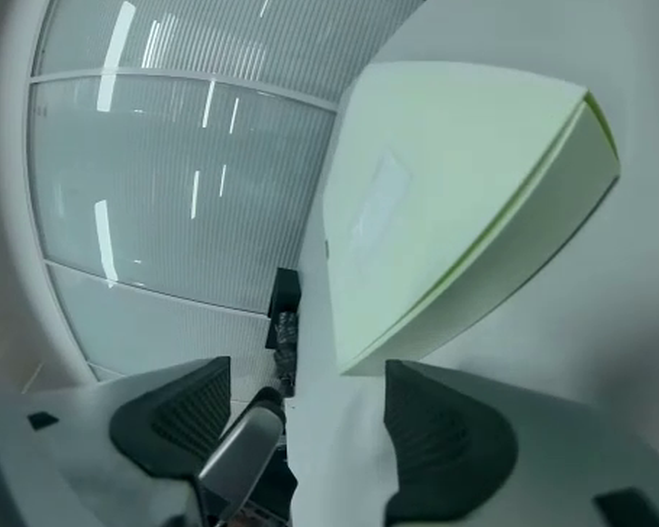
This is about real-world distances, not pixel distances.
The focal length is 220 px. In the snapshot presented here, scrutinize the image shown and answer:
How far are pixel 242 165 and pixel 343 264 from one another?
757 millimetres

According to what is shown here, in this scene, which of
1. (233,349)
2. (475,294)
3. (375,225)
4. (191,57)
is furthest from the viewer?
(233,349)

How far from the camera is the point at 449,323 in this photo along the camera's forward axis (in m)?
0.130

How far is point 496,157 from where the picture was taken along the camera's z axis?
0.248 feet

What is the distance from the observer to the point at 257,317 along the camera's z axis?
3.783 ft

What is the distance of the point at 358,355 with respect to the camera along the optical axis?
170 millimetres

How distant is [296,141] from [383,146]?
0.716 metres

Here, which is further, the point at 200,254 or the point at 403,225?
the point at 200,254

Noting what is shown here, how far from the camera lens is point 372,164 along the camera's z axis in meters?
0.193

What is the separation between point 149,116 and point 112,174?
0.324 meters

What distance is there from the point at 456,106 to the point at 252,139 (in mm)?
832

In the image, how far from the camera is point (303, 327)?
0.590 metres

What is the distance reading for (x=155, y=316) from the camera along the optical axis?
1.047m

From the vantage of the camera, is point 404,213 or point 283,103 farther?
point 283,103

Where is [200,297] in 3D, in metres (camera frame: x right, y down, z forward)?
(-0.674, 0.189, 1.036)

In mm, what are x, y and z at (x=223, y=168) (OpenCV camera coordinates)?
(-420, -378, 764)

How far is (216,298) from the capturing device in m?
1.057

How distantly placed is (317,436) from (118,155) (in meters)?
1.200

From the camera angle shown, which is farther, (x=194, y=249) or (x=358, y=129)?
(x=194, y=249)

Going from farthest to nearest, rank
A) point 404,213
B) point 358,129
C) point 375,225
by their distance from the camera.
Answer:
point 358,129 > point 375,225 > point 404,213

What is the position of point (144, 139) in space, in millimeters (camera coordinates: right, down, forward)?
(-749, -497, 626)

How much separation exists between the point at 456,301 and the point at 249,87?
0.913 m

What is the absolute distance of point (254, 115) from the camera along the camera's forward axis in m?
0.686
